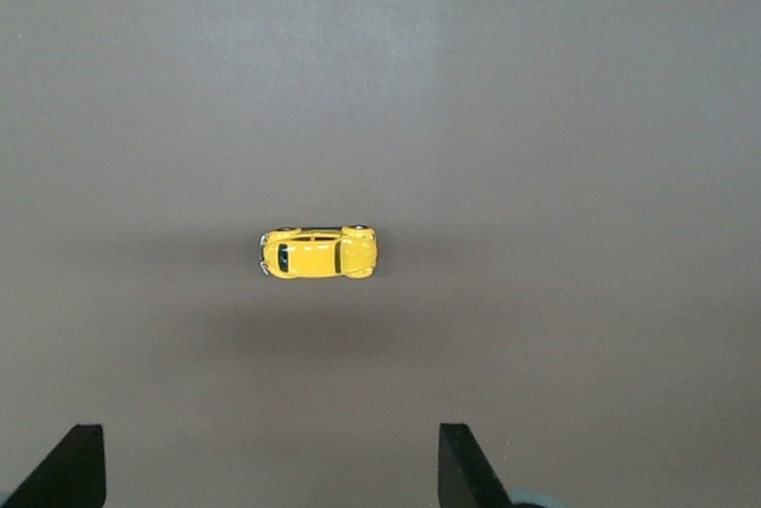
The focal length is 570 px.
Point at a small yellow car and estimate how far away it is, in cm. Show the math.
Pixel: (318, 255)
Edges: (261, 252), (376, 252)
Size in the image = 376 − 261 = 115 px
Physical size ≈ 10.7 cm
Depth = focal length × physical size ÷ size in the image = 570 × 10.7 ÷ 115 = 53.0 cm
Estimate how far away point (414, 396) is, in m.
0.57
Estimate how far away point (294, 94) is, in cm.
52.1
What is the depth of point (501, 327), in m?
0.56
